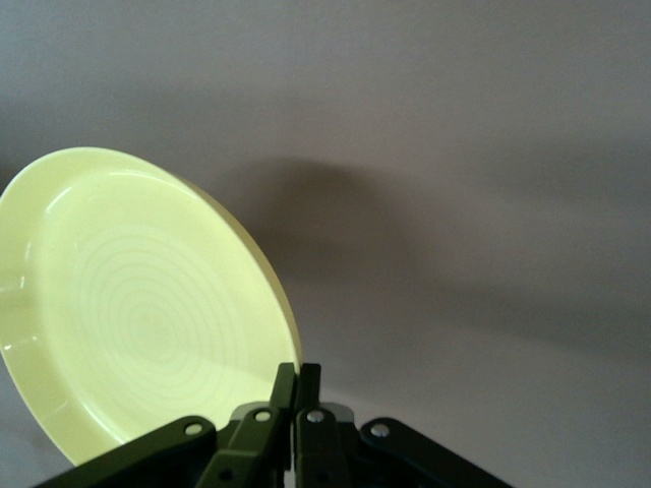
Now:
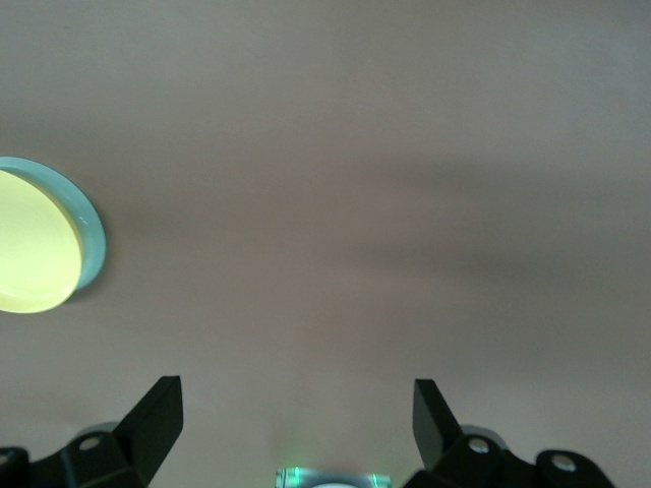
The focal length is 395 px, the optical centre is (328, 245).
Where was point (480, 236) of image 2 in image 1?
[557, 310]
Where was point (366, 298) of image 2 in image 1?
[353, 378]
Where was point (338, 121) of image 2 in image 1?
[288, 92]
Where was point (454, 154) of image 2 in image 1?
[504, 152]
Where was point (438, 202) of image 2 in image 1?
[473, 242]
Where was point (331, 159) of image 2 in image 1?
[282, 157]
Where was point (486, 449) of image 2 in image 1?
on the gripper
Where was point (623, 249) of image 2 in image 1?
out of view
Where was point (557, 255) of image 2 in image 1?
out of view
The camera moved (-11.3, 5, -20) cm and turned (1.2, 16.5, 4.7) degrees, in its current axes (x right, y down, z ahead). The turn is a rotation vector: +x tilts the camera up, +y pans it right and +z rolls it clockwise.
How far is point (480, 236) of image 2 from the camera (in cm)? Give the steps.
Match in image 1: (557, 310)
Lens distortion: small
With the camera's turn undone = (557, 310) rotated by (-1.2, -16.5, -4.7) degrees = (428, 298)
Shift in y = 298 - 236 = 62 px
Pixels from centre = 298 - 245 = 53 px
Depth = (focal length * move down - pixels from centre * move ahead) / shift = (395 * 5 - 53 * (-20)) / 62 = (1975 - (-1060)) / 62 = 3035 / 62 = 49.0 cm
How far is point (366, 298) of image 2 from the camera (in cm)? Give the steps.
Match in image 1: (353, 378)
Lens distortion: small
With the camera's turn undone = (353, 378) rotated by (-1.2, -16.5, -4.7) degrees = (249, 392)
Shift in x = 249 - 366 = -117 px
Pixels from centre = 249 - 328 = -79 px
Depth = (focal length * move right - pixels from centre * move ahead) / shift = (395 * (-11.3) - (-79) * (-20)) / (-117) = (-4463.5 - 1580) / (-117) = -6043.5 / (-117) = 51.7 cm
